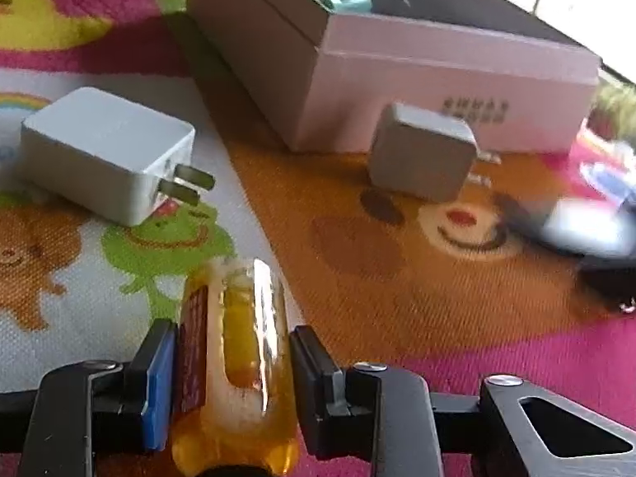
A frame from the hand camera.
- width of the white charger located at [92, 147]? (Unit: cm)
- 6.8 centimeters
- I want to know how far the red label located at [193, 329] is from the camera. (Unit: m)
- 0.137 meters
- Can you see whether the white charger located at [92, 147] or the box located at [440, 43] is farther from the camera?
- the box
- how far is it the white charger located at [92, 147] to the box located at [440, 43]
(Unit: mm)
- 164 millimeters
